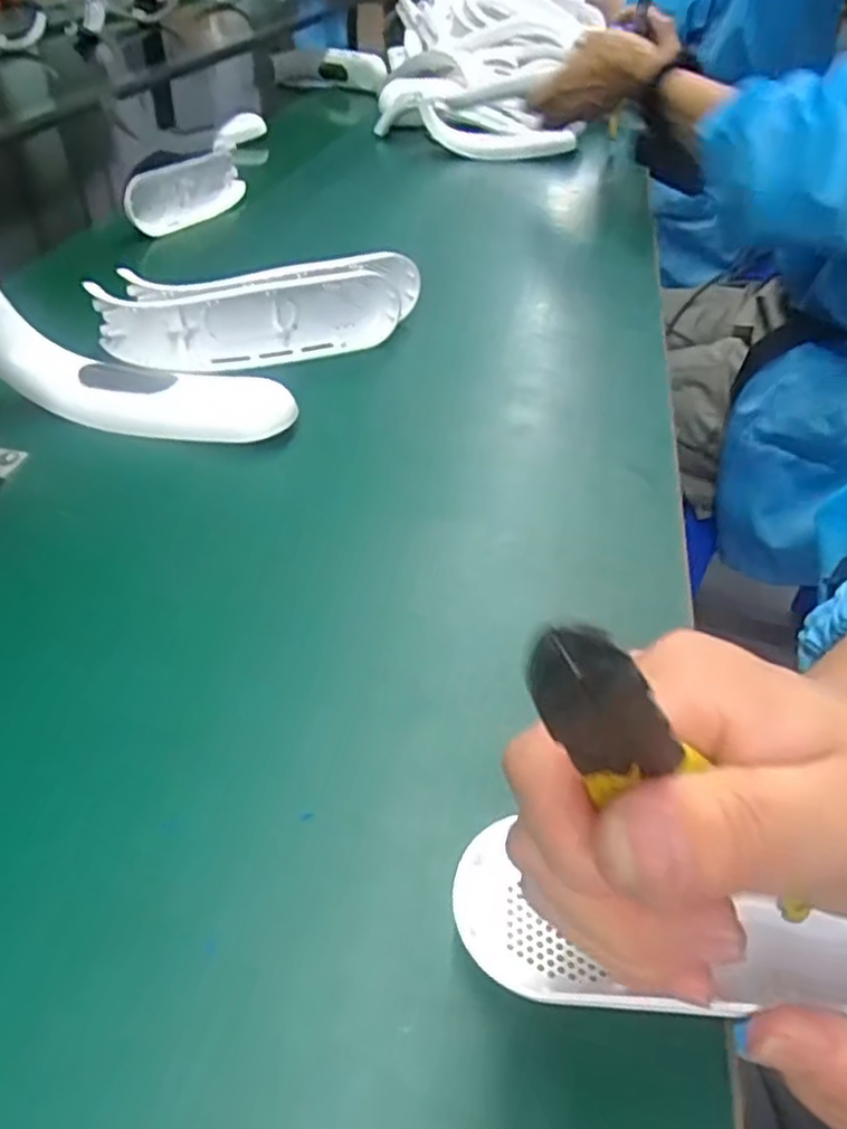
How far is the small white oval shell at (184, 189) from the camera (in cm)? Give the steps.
Edges: (124, 211), (238, 173)
Actual size ≈ 11.9 cm
Size in pixels = √((238 − 124)² + (211 − 173)²) = 120 px
Focal length ≈ 740 px
Depth = focal length × actual size ÷ size in pixels = 740 × 11.9 ÷ 120 = 73.4 cm
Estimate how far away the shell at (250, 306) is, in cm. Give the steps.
Edges: (99, 325), (416, 306)
Actual size ≈ 21.3 cm
Size in pixels = √((416 − 99)² + (325 − 306)²) = 318 px
Depth = focal length × actual size ÷ size in pixels = 740 × 21.3 ÷ 318 = 49.6 cm
